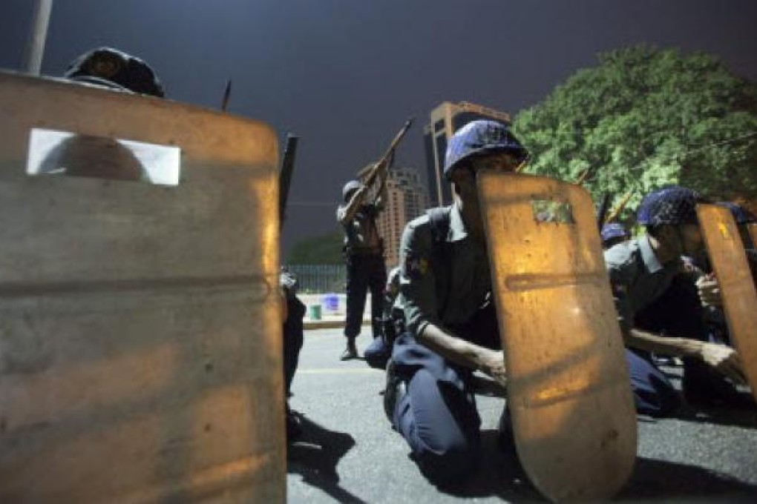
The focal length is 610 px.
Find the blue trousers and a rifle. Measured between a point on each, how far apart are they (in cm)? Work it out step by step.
Blue trousers: pixel (441, 402), depth ~ 183.6 cm
Rifle: pixel (286, 175), depth ~ 191.8 cm
Difference across the image ~ 84.0 cm
Depth difference = 191.8 - 183.6 = 8.2 cm
Straight-line distance = sqrt(difference across the image**2 + depth difference**2) = sqrt(84.0**2 + 8.2**2) = 84.4 cm
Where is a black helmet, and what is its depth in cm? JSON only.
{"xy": [115, 72], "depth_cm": 170.0}
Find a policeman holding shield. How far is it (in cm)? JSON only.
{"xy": [448, 313], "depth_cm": 207.6}
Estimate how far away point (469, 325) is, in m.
2.116
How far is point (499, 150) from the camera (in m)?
1.836
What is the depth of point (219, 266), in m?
1.172
